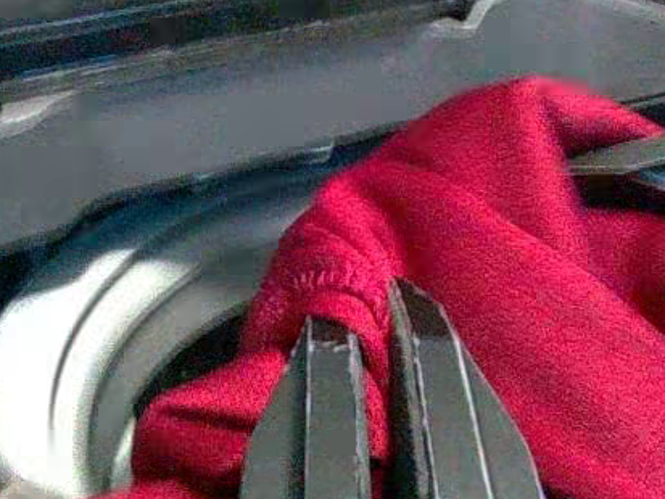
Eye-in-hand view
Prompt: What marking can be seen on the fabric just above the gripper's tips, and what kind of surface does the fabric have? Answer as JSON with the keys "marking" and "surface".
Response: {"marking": "a row of stitches", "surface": "soft and fuzzy"}

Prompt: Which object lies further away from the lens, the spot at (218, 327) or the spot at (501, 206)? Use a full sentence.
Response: Between the spot at (218, 327) and the spot at (501, 206), the more distant from the lens is the spot at (218, 327).

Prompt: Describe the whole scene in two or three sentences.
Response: A dark, two-jawed gripper reaches in from the bottom of the photo and holds a fold of bright red fabric. Behind the fabric is a rounded opening with a pale, shiny curved rim, set below a grey panel. Part of another dark, flat-edged object shows at the right edge, against the fabric.

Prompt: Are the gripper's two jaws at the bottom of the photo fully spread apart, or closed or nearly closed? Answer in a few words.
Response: Closed or nearly closed

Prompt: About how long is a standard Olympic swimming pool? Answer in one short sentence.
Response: An Olympic swimming pool is 50 metres long.

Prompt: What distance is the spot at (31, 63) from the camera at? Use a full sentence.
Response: From the look of it, the spot at (31, 63) is 331 millimeters from the camera.

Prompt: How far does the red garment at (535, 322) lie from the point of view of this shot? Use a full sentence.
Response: The camera sees the red garment at (535, 322) at a depth of 112 millimeters.

